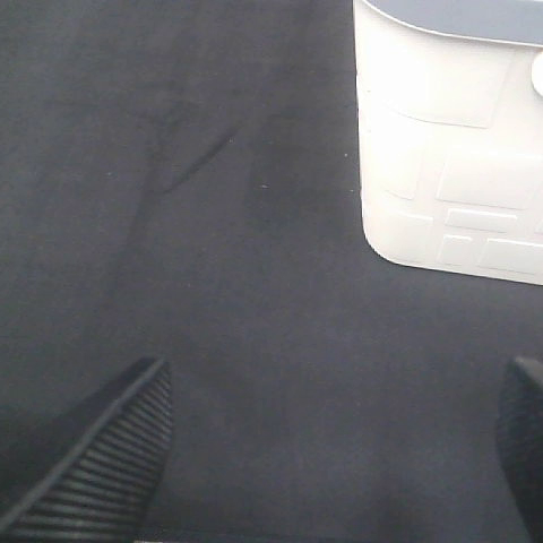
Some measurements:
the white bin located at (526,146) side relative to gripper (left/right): right
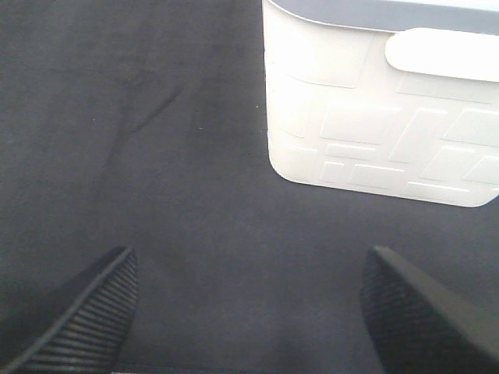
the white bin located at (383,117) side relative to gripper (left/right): right
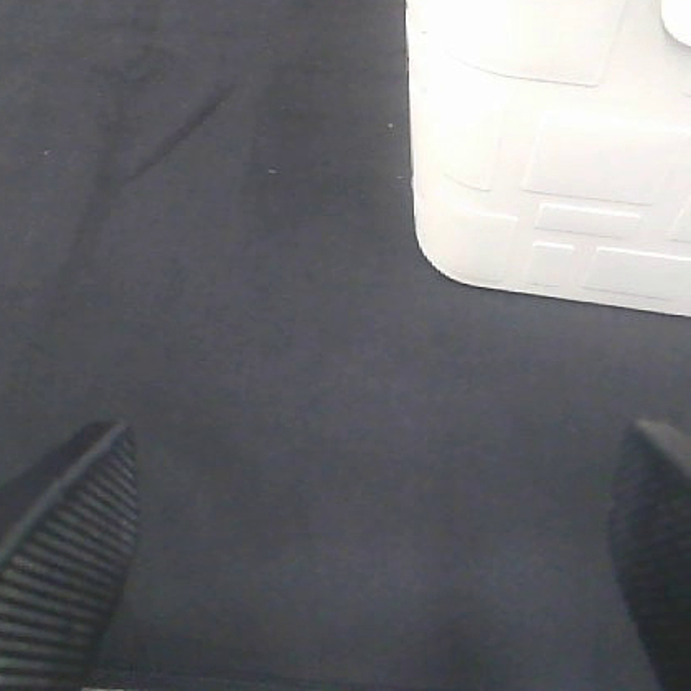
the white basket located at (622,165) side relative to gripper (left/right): right
